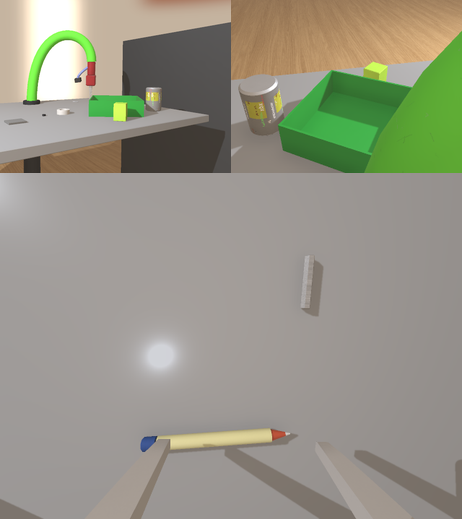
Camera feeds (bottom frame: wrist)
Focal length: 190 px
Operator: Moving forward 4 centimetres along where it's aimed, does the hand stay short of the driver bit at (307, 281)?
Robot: No.
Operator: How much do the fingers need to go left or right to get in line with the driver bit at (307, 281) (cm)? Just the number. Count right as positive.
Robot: 4.0
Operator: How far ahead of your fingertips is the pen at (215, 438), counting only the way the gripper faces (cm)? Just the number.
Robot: 1.5
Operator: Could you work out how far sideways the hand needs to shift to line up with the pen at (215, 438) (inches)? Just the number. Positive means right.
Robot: -0.6
